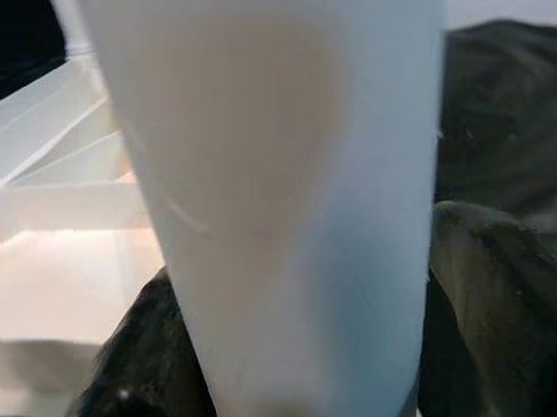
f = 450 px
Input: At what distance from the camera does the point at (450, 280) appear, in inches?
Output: 2.9in.
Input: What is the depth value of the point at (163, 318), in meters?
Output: 0.064m.
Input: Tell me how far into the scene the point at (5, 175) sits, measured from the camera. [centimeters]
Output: 32.1cm.
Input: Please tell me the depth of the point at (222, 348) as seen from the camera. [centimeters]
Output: 6.2cm.
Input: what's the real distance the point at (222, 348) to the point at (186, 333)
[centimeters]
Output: 0.6cm.
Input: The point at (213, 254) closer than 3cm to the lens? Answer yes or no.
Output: No.
